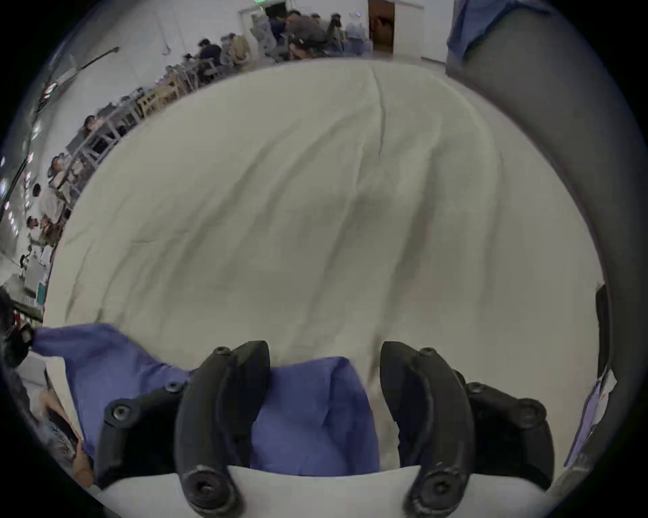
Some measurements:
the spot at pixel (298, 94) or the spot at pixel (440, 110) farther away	spot at pixel (298, 94)
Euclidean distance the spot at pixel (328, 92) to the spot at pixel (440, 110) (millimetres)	229
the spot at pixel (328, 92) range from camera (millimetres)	297
